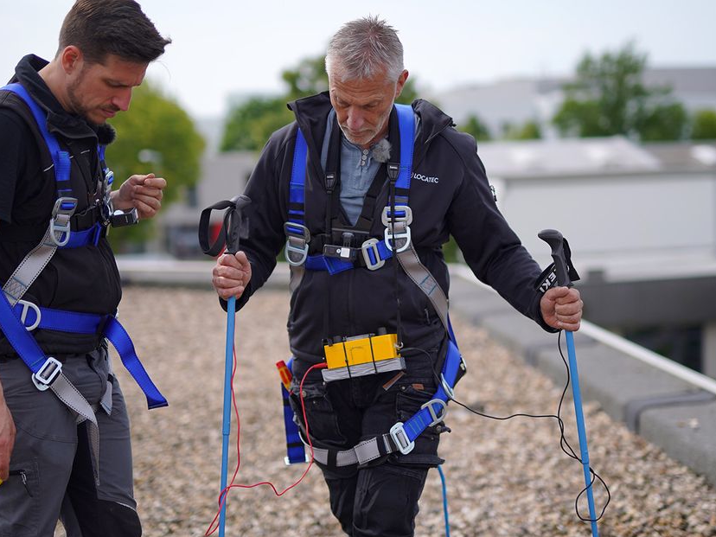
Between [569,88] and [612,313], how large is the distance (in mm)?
57765

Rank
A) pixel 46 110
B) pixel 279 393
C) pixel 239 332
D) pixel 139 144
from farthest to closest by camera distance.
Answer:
pixel 139 144 > pixel 239 332 > pixel 279 393 > pixel 46 110

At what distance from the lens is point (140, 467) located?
5.32m

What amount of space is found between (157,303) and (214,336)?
2.64 m

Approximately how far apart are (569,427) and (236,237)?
3.70m

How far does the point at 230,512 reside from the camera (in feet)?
15.1

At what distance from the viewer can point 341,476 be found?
9.60 feet

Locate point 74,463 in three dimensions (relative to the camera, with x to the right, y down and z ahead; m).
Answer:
(-0.87, 0.60, 2.64)

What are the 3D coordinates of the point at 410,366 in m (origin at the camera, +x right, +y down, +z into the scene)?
(0.18, 0.34, 2.87)

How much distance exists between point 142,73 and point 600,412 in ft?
14.7

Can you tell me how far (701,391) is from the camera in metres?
5.58

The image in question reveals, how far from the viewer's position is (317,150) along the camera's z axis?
113 inches

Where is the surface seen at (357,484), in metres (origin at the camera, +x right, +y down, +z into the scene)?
(0.00, 0.74, 2.88)

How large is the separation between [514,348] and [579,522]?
13.2 feet

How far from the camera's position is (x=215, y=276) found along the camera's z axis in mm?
2776

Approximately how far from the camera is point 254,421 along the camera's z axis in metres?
6.41

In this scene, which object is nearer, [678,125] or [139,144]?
[139,144]

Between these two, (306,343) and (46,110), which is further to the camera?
(306,343)

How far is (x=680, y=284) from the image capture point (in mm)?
22655

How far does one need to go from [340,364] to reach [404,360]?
0.73ft

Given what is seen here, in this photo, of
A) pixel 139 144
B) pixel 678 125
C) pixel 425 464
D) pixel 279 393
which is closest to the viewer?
pixel 425 464

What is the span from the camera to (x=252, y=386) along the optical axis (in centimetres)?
744

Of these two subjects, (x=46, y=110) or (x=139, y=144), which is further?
(x=139, y=144)
